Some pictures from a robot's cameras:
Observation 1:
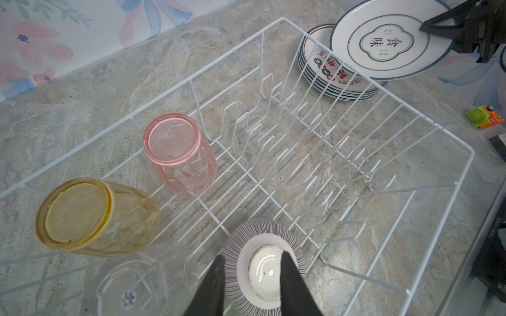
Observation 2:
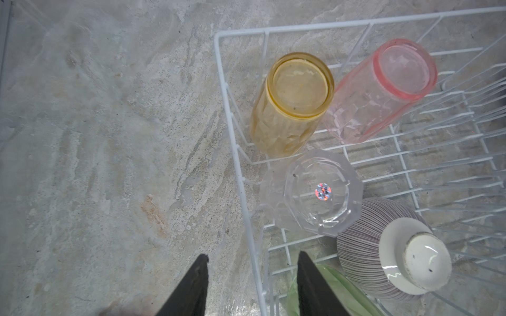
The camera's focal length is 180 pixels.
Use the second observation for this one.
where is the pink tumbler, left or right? right
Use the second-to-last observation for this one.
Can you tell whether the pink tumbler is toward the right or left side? left
